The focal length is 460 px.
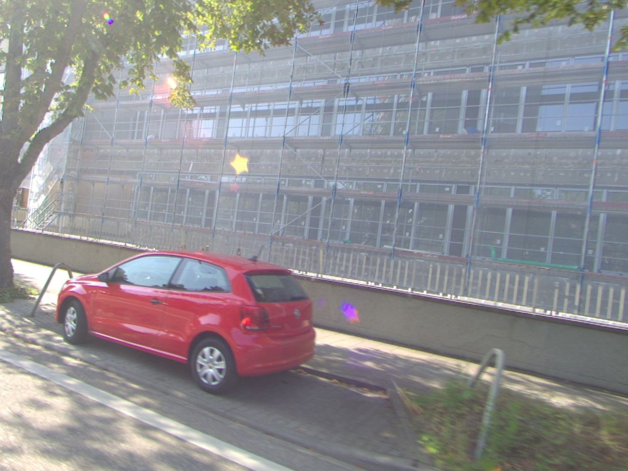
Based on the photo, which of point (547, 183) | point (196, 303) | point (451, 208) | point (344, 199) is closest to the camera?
point (196, 303)

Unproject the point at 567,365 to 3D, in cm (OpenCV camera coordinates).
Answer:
(395, 198, 747)

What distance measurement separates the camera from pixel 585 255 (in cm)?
1404

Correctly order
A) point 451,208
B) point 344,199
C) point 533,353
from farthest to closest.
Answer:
point 344,199, point 451,208, point 533,353

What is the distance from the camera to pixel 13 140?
8079 millimetres

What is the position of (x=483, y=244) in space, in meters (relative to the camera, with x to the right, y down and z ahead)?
(5.43, 0.28, 15.27)

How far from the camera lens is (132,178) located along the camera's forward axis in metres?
25.4

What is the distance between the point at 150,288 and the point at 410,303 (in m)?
5.00

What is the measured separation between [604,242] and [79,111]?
14091mm

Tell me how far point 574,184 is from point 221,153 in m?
15.0

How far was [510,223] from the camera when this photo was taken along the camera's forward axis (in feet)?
53.8

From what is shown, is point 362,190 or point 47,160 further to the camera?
point 47,160

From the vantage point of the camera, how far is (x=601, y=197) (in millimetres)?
14007

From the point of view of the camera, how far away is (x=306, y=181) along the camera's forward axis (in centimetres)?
2004

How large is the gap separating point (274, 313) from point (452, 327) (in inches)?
173

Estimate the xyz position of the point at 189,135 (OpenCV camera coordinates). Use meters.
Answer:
(-5.97, -4.61, 21.41)

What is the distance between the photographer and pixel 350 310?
9094 mm

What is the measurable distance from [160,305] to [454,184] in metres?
14.2

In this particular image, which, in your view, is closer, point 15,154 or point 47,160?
point 15,154

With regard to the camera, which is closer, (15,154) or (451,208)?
(15,154)

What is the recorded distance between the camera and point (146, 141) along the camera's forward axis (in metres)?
22.7

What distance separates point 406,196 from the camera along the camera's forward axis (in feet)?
54.5

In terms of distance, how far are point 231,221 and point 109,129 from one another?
32.2ft
